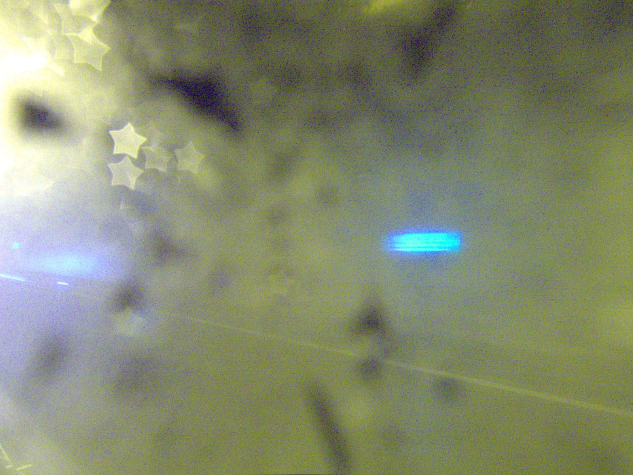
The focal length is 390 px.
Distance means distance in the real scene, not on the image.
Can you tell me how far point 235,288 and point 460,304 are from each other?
5202mm

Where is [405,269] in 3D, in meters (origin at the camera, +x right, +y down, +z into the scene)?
(1.46, 0.51, 6.53)

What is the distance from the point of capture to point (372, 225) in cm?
702

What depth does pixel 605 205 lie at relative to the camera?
4.90 meters

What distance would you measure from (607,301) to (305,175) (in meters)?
5.27

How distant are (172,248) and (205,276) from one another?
1.90 m

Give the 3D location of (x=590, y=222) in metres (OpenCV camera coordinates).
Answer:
(3.44, -0.18, 5.06)

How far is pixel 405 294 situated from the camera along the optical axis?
6508mm

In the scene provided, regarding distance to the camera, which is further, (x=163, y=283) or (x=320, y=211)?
(x=163, y=283)

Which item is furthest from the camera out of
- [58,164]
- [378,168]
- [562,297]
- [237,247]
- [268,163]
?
[58,164]

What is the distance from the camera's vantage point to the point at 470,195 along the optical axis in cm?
597

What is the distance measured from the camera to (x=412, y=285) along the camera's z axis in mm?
6418

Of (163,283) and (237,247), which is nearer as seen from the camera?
(237,247)

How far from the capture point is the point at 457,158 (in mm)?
6050

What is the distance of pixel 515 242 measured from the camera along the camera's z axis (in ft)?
18.3

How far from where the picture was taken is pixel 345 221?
7.43m

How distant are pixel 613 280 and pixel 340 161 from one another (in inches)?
176

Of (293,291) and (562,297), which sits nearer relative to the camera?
(562,297)

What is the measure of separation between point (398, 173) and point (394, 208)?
59 cm

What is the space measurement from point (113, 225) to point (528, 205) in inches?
517

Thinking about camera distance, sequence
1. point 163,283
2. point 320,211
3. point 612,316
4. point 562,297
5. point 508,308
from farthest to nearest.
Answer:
point 163,283 > point 320,211 > point 508,308 > point 562,297 > point 612,316

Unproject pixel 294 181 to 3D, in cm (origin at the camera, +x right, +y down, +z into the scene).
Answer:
(-45, -112, 819)

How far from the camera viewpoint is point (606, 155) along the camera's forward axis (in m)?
4.95
